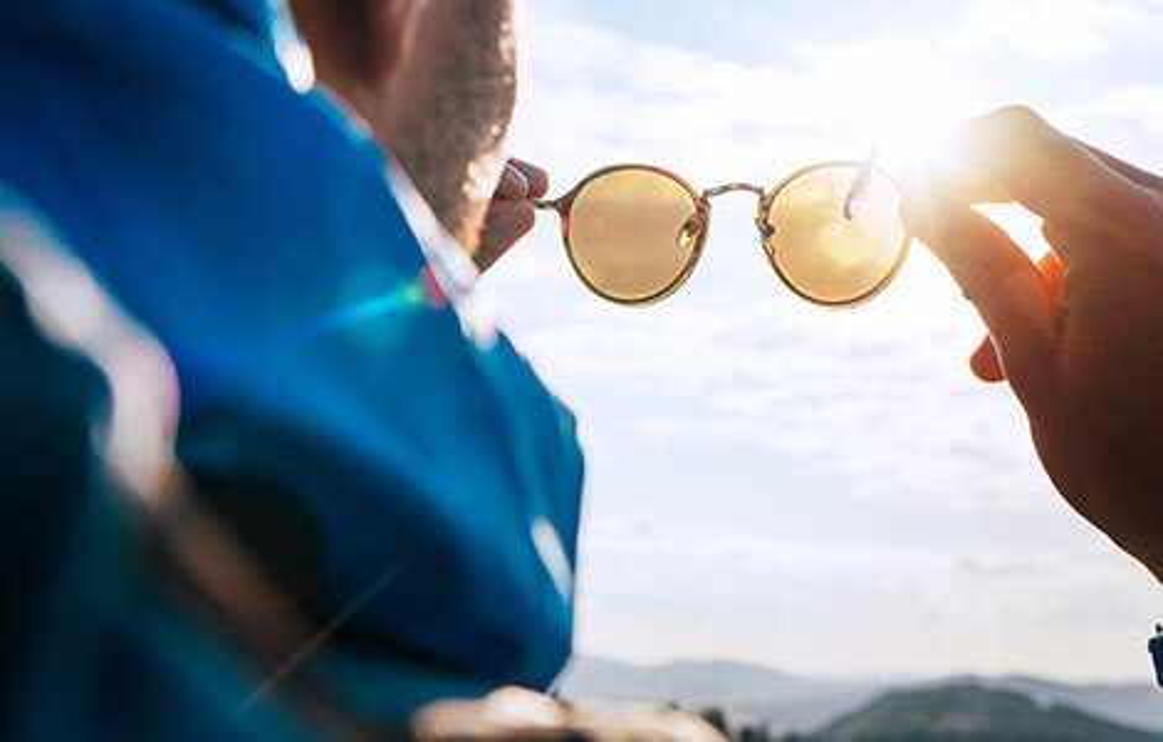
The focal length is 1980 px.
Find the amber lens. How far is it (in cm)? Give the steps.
Position in the image: (837, 236)
Endpoints: (785, 186), (887, 283)
Size in the image = sqrt((887 - 785)**2 + (283 - 186)**2) = 141 px
True size ~ 4.6 cm
Distance = focal length * true size / size in the image = 1980 * 4.6 / 141 = 64.6 cm
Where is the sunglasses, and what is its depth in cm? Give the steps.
Position in the image: (790, 221)
Endpoints: (533, 201), (904, 231)
Size in the image = sqrt((904 - 533)**2 + (231 - 201)**2) = 372 px
True size ~ 12.7 cm
Distance = focal length * true size / size in the image = 1980 * 12.7 / 372 = 67.6 cm
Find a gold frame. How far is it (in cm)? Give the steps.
Position in the image: (706, 228)
Endpoints: (533, 204), (909, 243)
Size in the image = sqrt((909 - 533)**2 + (243 - 204)**2) = 378 px
True size ~ 13.4 cm
Distance = focal length * true size / size in the image = 1980 * 13.4 / 378 = 70.2 cm
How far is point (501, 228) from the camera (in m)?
0.59
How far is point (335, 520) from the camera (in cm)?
32.4
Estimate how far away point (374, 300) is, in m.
0.34
